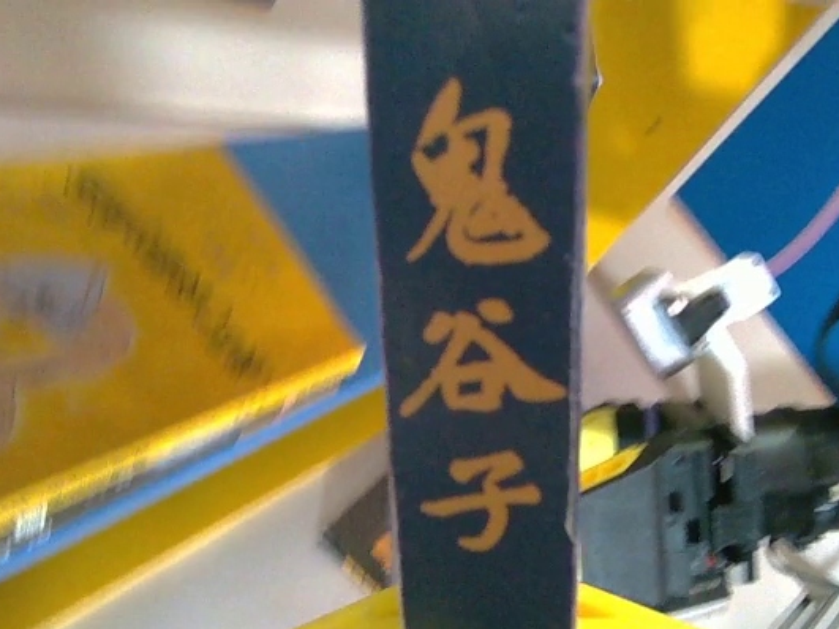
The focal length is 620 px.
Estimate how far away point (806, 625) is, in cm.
65.3
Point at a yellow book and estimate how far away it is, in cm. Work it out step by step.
Pixel: (158, 320)
Edges: (23, 166), (176, 462)
Apparent size = √((176 - 23)² + (462 - 166)²) = 333 px
Real size ≈ 14.6 cm
Distance from the camera = focal length · real size / apparent size = 620 · 14.6 / 333 = 27.2 cm
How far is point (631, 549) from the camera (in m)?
0.242
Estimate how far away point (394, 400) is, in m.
0.048
